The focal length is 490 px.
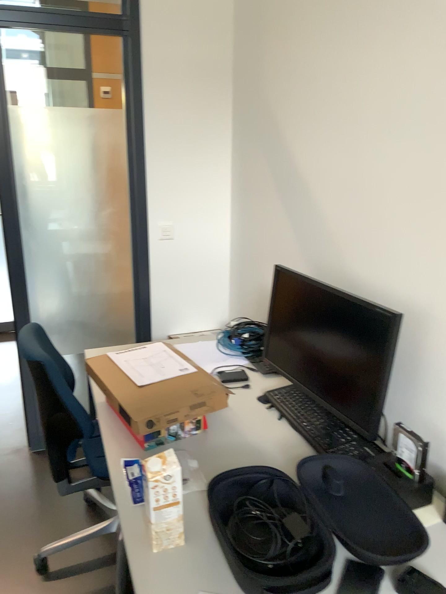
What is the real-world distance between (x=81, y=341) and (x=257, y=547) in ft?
6.01

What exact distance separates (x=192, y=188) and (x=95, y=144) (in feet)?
1.69

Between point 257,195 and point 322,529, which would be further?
point 257,195

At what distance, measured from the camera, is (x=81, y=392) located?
209 cm

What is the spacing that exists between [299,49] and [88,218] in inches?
50.3

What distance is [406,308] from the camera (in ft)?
4.45

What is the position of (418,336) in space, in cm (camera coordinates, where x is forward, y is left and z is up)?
(132, -53, -12)

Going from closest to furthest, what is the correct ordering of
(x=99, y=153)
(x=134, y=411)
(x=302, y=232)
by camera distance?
(x=134, y=411), (x=302, y=232), (x=99, y=153)

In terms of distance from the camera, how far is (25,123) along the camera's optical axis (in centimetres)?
224

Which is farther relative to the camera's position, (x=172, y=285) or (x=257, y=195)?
(x=172, y=285)

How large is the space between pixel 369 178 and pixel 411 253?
0.92ft

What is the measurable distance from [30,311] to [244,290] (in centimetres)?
108

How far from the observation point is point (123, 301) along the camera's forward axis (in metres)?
2.65

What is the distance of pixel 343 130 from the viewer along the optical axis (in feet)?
5.12

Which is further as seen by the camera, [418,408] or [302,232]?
[302,232]

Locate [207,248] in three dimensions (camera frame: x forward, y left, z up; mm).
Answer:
(2602, 81, 223)

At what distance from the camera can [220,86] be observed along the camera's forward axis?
2.39 meters

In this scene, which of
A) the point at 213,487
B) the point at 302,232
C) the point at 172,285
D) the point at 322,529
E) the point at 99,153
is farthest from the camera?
the point at 172,285

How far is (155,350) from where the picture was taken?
1.76 metres

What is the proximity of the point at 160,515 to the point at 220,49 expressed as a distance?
2.08m

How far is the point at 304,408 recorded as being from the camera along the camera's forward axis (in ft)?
5.32

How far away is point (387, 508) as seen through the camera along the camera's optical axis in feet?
3.84

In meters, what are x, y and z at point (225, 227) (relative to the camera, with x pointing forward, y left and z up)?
(2.60, -0.02, 0.33)
